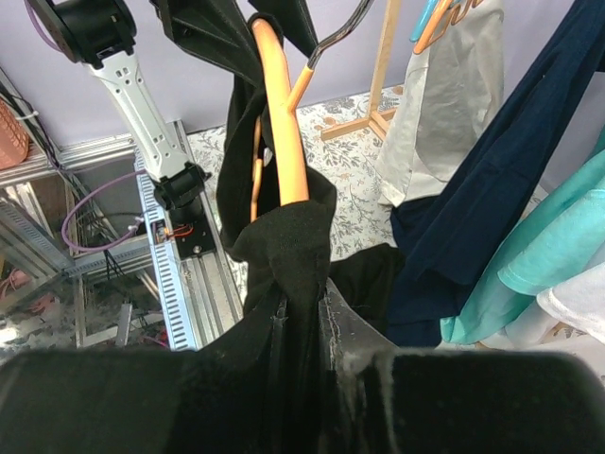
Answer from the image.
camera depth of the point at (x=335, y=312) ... 10 centimetres
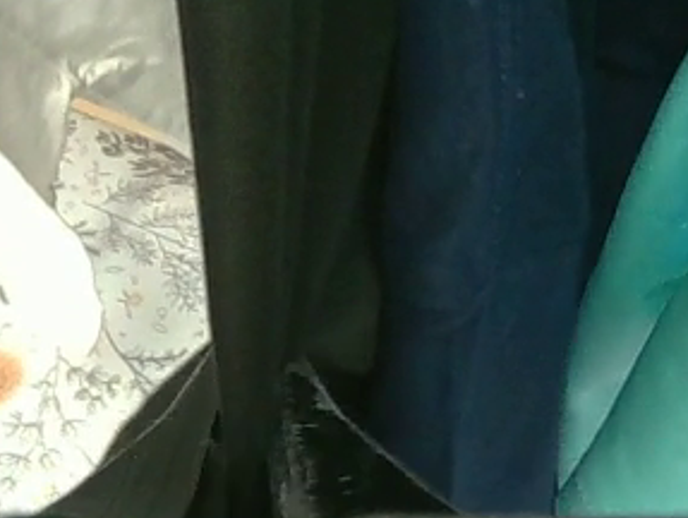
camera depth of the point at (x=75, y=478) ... 55 centimetres
